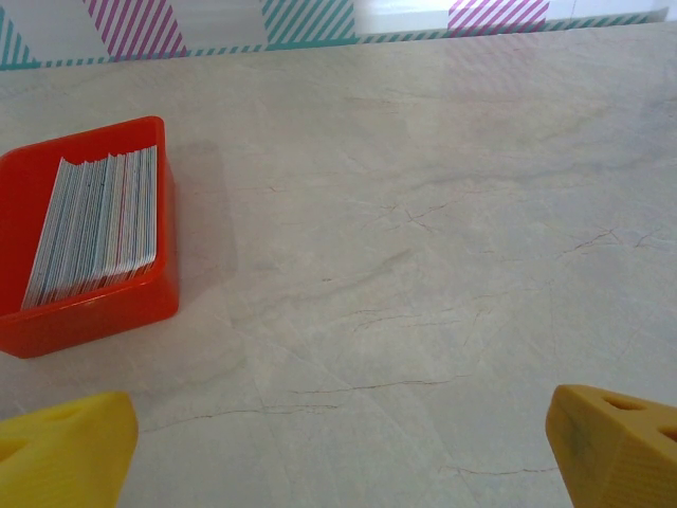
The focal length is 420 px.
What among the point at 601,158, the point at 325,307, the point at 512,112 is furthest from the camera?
the point at 512,112

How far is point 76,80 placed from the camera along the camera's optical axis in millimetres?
385

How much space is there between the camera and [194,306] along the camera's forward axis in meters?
0.21

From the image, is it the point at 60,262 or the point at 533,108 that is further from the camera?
the point at 533,108

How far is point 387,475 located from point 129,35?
0.47m

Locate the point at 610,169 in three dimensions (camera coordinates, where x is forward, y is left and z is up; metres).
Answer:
(0.243, -0.164, 0.051)

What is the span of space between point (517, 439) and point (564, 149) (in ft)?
0.62

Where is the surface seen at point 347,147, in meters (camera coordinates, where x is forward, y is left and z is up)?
(0.280, -0.009, 0.073)

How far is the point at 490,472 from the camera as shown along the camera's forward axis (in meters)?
0.15

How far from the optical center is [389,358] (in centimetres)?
18.0

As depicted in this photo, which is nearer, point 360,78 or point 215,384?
point 215,384

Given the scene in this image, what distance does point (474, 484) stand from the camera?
146 mm

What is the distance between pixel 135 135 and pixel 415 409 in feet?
0.71

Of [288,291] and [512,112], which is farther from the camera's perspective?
[512,112]

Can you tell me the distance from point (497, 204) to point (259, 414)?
0.17m

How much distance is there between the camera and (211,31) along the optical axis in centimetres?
41.4

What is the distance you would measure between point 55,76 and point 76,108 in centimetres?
8.2

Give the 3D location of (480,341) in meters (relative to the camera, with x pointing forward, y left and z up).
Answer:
(0.181, -0.064, -0.037)

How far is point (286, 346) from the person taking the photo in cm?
18.8

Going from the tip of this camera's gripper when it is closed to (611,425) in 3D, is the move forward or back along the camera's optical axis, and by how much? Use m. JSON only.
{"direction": "back", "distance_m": 0.020}

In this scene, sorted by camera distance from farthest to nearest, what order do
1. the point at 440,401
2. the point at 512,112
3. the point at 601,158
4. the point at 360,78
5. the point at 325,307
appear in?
the point at 360,78, the point at 512,112, the point at 601,158, the point at 325,307, the point at 440,401

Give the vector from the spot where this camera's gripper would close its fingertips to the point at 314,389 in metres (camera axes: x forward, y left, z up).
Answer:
(0.081, 0.009, -0.021)

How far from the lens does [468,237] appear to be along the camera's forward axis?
0.720ft

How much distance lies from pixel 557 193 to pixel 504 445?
0.15 m

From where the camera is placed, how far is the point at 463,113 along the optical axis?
0.964 ft

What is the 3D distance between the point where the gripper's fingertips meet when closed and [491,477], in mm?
89

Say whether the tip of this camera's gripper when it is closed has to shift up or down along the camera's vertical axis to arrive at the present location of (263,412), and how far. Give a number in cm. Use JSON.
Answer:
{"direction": "down", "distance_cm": 2.9}
